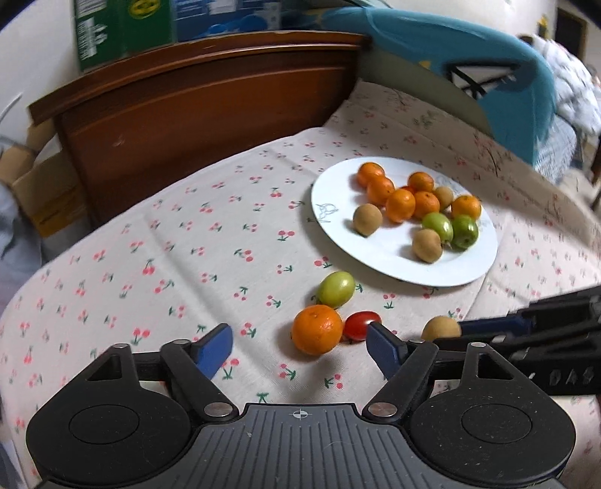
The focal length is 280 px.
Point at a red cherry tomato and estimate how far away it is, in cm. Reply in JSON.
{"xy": [355, 325], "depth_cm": 18.2}
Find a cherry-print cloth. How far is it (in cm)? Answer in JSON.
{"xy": [230, 245], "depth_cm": 24.6}
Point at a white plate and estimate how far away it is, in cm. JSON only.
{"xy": [337, 194], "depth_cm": 28.6}
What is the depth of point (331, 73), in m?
0.375
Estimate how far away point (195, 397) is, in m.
0.063
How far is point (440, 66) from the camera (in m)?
0.285
